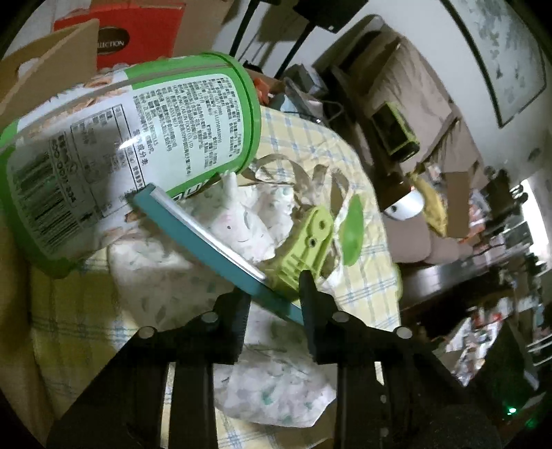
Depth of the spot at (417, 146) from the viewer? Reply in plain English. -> The camera's distance to the spot at (417, 146) comes out to 0.40 m.
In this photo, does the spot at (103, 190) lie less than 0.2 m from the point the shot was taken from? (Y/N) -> Y
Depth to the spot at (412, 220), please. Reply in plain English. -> The distance from the camera to the spot at (412, 220) is 0.73 m.
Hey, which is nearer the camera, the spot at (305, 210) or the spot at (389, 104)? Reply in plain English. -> Of the spot at (305, 210) and the spot at (389, 104), the one in front from the camera's view is the spot at (305, 210).
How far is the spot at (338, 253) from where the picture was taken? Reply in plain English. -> The depth of the spot at (338, 253) is 0.20 m.
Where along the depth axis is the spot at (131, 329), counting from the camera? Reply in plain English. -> The z-distance from the camera to the spot at (131, 329) is 0.10 m.
